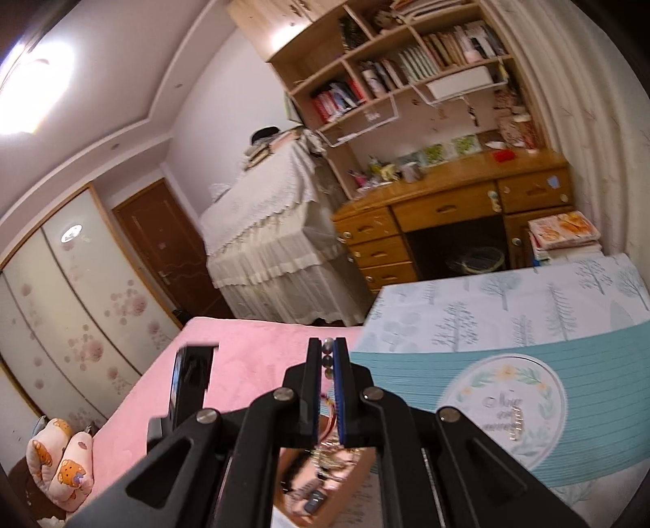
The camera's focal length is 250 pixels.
Which is the more distant of the point at [337, 161] and the point at [240, 308]? Answer: The point at [240, 308]
Is the camera closer to the point at [392, 89] than to the point at [147, 351]? Answer yes or no. Answer: Yes
please estimate depth for the point at [183, 236]
Report lengths in feet. Answer: 9.7ft
How far into the scene is the point at [116, 217], counting from the camera? Report lengths in feet. Answer: 7.4ft
